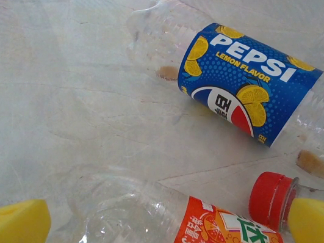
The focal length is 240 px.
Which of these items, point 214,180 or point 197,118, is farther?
point 197,118

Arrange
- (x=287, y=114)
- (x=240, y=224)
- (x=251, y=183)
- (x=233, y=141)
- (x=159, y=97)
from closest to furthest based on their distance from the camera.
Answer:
(x=240, y=224) < (x=287, y=114) < (x=251, y=183) < (x=233, y=141) < (x=159, y=97)

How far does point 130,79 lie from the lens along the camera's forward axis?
217mm

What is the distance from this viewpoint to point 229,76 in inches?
5.80

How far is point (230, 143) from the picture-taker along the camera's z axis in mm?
173

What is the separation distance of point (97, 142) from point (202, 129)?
7.9cm

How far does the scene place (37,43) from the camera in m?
0.254

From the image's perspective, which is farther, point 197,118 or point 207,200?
point 197,118

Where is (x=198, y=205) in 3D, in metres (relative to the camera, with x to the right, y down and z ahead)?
(0.015, 0.033, 0.095)

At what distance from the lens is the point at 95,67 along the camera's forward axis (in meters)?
0.228

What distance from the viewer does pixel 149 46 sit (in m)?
0.194

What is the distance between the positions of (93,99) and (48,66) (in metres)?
0.067

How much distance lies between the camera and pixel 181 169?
162 millimetres

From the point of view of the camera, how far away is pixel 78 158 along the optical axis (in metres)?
0.168

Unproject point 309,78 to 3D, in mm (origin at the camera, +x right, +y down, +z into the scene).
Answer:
(82, -24, 131)

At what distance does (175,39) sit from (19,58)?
16.3 cm

